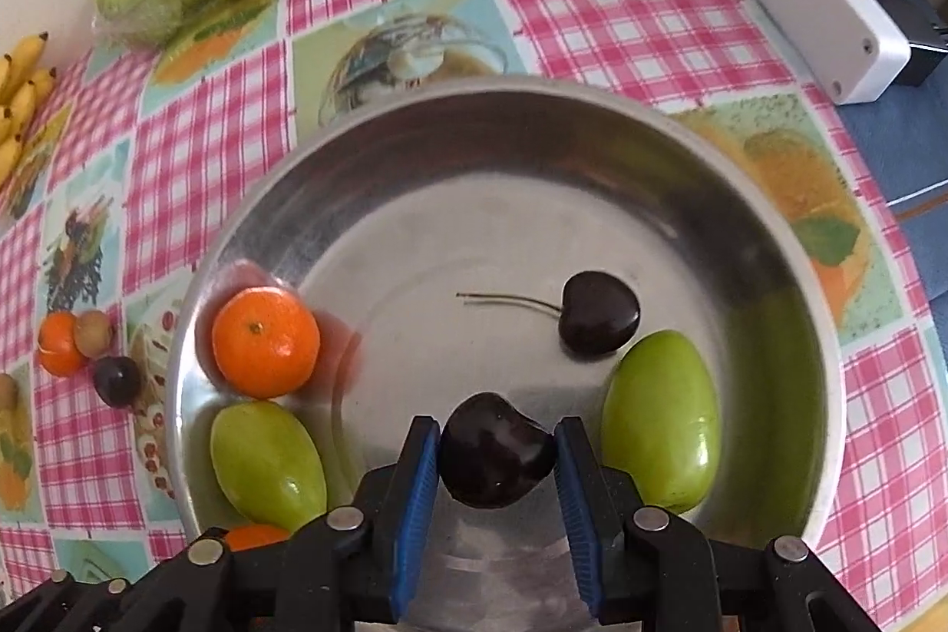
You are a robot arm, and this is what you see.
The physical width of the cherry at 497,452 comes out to 1.1 inches.
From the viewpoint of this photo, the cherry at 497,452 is 4.3 inches away.
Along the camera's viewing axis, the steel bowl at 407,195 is 7.2 inches out.
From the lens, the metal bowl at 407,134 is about 6.7 inches away.
